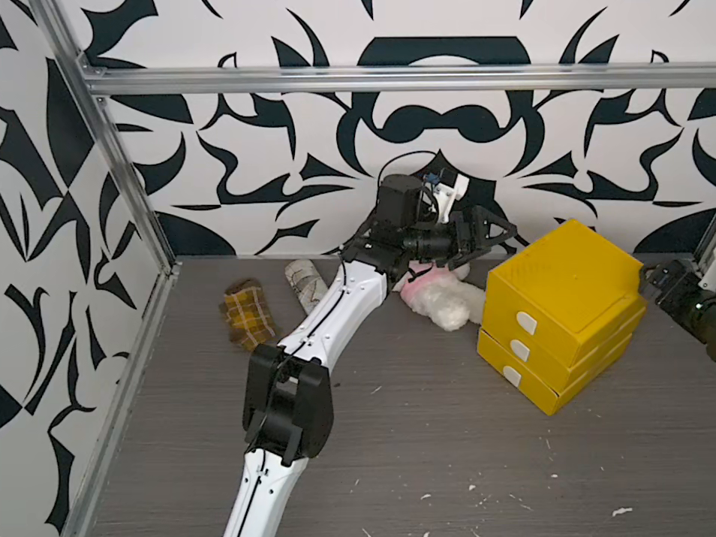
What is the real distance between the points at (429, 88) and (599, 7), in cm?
29.2
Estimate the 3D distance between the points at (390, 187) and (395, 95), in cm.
29.0
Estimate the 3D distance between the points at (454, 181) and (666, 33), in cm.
41.7
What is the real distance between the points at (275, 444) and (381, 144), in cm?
62.7
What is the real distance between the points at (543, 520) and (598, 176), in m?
0.663
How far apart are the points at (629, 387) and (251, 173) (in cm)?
82.7
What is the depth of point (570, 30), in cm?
90.5
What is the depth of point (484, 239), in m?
0.834
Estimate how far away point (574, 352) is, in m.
0.850
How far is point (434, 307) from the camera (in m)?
1.014
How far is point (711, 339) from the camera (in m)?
0.675
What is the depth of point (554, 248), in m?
0.935
